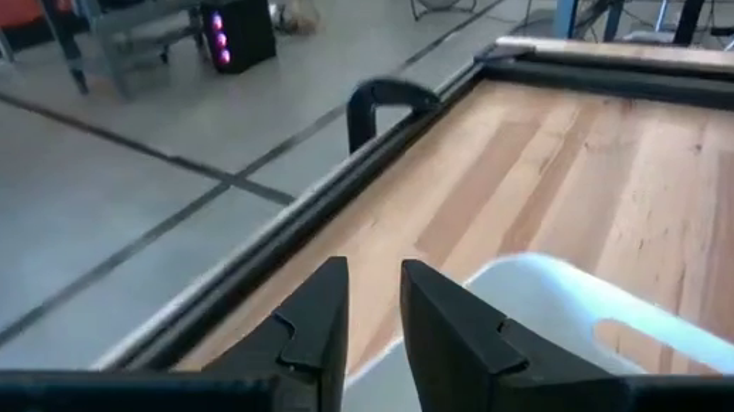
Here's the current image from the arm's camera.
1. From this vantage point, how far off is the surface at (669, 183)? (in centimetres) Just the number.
37.6
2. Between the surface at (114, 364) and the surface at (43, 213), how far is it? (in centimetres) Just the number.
219.5
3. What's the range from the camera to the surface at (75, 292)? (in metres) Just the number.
1.560
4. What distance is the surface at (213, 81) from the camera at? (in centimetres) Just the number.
332.2
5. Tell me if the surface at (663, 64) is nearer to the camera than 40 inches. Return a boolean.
true
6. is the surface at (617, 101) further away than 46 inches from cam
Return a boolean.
false
